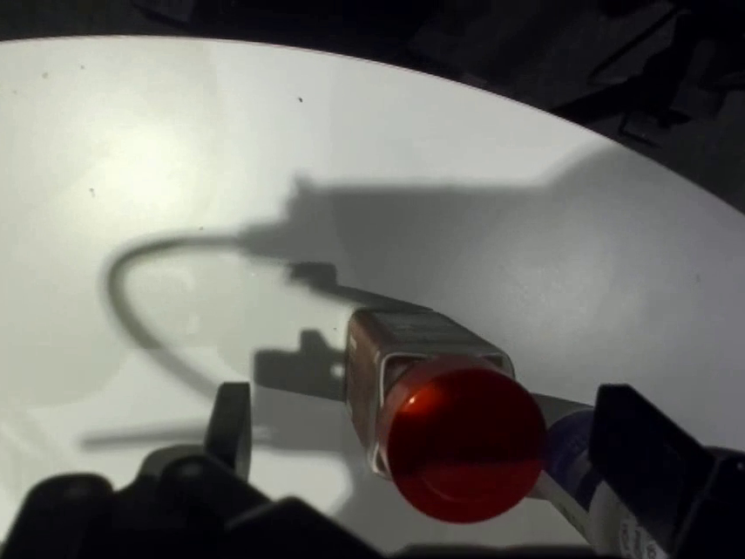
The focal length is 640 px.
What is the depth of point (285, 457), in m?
0.282
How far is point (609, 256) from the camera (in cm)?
27.1
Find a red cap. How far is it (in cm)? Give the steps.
Pixel: (461, 421)
Edges: (379, 439), (544, 439)
Apparent span = 544 − 379 = 165 px
True span ≈ 4.4 cm
Depth = focal length × true span ÷ apparent span = 640 × 4.4 ÷ 165 = 17.1 cm
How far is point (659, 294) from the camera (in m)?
0.275
